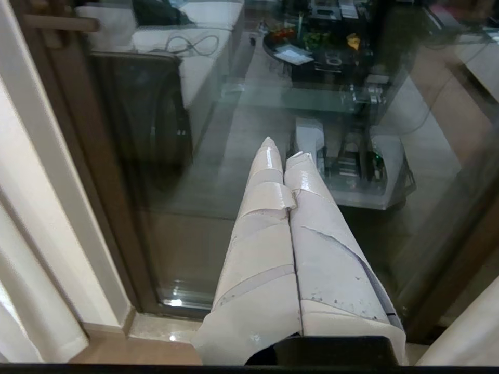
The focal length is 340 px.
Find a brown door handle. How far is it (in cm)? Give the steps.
Pixel: (51, 22)
Edge pixels: (24, 20), (100, 25)
Size in the image = sqrt((100 - 24)^2 + (25 - 20)^2) = 76 px
True size: about 10.8 cm
Distance from the camera = focal length * true size / size in the image = 340 * 10.8 / 76 = 48.3 cm
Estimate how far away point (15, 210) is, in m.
0.640
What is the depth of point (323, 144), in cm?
65.1
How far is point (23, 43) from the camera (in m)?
0.485
